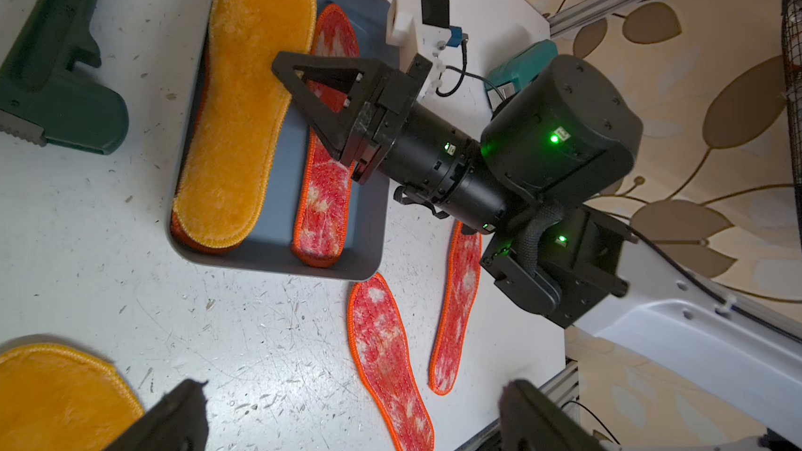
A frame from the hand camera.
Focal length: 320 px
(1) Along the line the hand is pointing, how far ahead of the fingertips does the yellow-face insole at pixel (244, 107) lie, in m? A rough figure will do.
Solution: Around 0.18 metres.
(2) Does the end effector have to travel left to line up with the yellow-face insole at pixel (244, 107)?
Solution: Yes.
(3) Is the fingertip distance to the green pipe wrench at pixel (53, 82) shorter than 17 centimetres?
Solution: No.
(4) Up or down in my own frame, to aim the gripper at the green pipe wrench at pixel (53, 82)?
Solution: Up.
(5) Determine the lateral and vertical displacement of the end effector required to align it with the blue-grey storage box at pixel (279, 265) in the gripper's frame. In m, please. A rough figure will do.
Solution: Left: 0.07 metres, down: 0.07 metres.
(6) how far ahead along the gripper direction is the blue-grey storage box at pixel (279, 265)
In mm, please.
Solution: Around 166 millimetres.
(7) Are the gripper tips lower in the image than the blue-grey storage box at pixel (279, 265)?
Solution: Yes.
